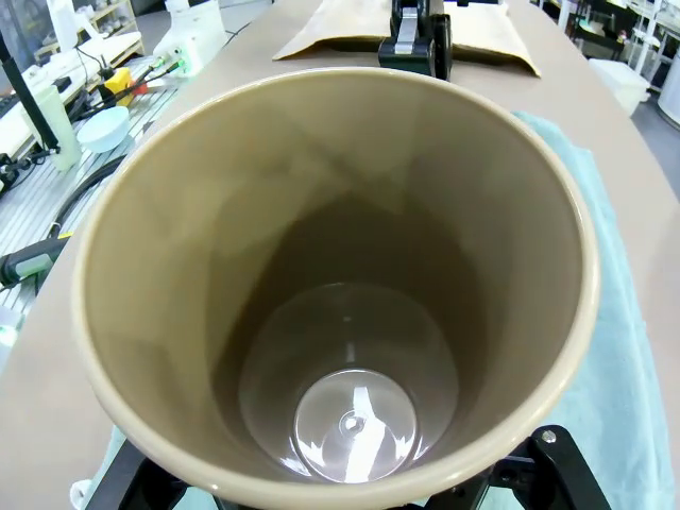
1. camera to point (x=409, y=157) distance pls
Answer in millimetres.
Roughly 117 millimetres
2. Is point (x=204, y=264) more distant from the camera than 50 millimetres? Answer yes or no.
Yes
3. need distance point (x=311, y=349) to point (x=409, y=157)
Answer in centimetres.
Roughly 8.9 centimetres
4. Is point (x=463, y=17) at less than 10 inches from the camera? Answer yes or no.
No
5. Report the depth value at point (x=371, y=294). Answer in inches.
Roughly 6.3 inches
